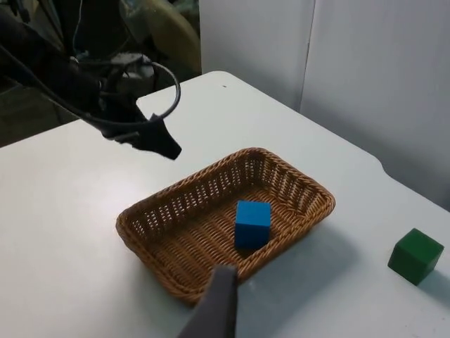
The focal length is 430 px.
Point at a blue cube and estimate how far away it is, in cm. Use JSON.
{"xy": [252, 222], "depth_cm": 62.3}
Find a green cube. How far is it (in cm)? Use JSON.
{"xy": [416, 255], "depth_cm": 60.5}
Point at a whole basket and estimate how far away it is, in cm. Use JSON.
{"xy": [176, 229], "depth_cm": 68.5}
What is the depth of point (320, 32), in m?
0.901
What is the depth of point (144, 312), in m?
0.584
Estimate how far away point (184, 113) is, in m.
0.965
